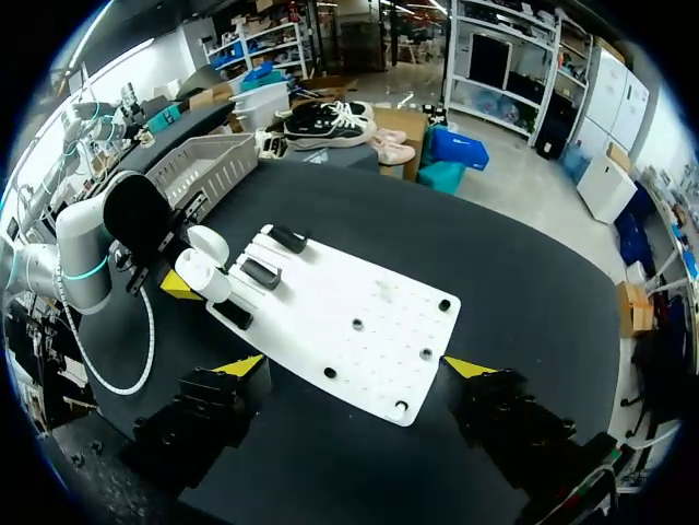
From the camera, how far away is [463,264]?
28.6 cm

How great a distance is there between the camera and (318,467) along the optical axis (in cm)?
17.9

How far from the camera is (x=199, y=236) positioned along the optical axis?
0.137m

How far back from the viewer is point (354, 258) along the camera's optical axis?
0.293 meters

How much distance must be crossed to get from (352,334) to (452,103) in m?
3.166

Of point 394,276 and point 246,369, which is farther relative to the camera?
point 394,276

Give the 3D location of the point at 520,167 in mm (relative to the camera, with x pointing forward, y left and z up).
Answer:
(1618, -1598, 1028)

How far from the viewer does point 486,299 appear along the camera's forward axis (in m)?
0.258

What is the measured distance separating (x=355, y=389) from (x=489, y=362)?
0.156 meters

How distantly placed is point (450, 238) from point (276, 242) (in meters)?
0.249

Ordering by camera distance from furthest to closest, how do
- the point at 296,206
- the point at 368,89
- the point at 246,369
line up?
the point at 368,89 > the point at 296,206 > the point at 246,369

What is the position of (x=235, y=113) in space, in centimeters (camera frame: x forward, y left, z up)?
(122.9, 88.1, 119.6)

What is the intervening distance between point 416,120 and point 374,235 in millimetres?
1061

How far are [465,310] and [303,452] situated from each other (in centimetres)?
24.9

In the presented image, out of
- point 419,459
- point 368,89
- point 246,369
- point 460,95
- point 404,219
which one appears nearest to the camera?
point 246,369

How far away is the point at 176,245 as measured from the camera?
19.0 centimetres

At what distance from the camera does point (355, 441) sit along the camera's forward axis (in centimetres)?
19.3

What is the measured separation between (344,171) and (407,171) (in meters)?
0.761

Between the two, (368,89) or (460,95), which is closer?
(460,95)

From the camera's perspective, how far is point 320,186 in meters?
0.385

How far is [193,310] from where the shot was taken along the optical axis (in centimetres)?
27.8

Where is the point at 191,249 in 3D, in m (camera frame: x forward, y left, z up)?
(0.147, 0.127, 0.019)

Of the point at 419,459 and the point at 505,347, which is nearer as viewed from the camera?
the point at 419,459
